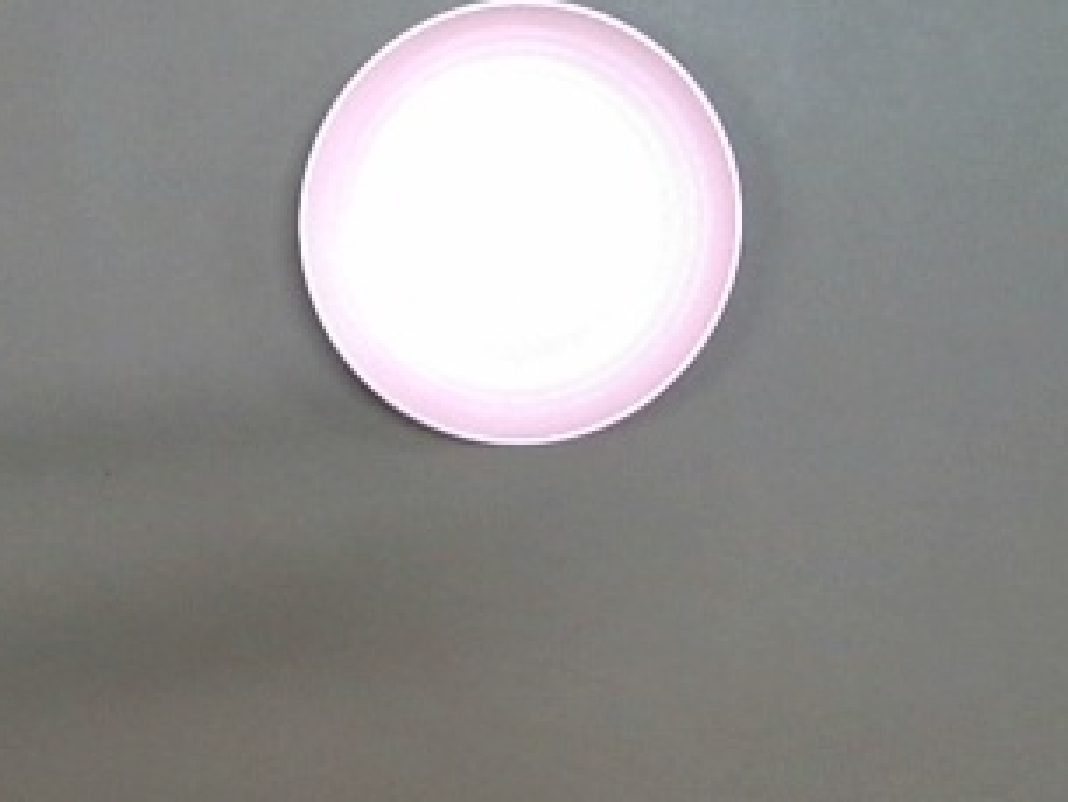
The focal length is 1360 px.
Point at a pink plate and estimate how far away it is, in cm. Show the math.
Position in the image: (519, 204)
Edge pixels: (521, 1), (521, 443)
Span in pixels = 443 - 1 = 442 px
Real span ≈ 19.7 cm
Depth = focal length × real span / span in pixels = 1360 × 19.7 / 442 = 60.6 cm
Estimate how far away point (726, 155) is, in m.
0.602
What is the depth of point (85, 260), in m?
0.632
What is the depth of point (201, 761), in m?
0.673
